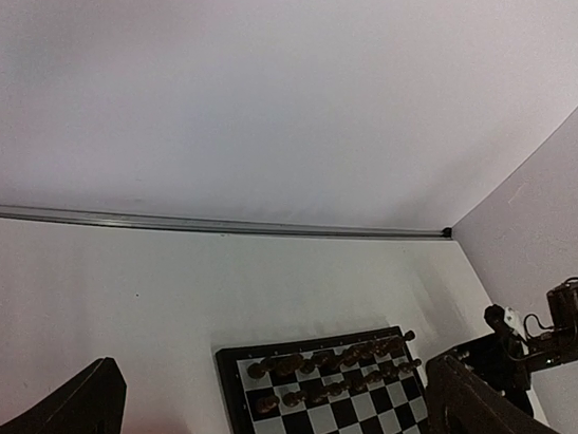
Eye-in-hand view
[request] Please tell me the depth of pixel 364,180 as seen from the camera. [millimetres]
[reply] 537 mm
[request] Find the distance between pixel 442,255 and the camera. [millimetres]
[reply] 742 mm
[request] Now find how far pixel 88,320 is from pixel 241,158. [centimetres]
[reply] 24.2 cm
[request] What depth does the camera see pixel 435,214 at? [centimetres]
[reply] 76.2 cm
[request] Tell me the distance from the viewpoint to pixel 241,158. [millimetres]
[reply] 408 mm
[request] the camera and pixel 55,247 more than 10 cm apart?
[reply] yes
